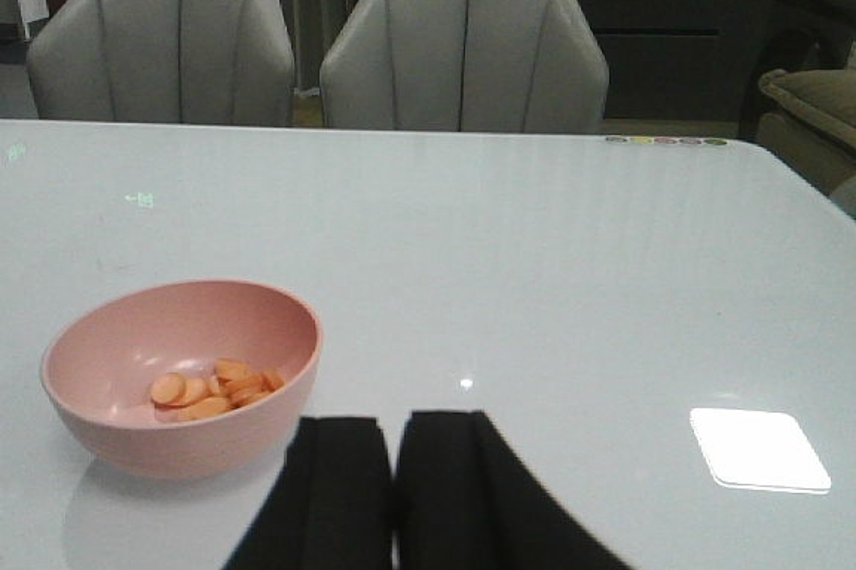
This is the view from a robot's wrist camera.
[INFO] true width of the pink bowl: 12.3 cm
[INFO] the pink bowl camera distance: 39.3 cm
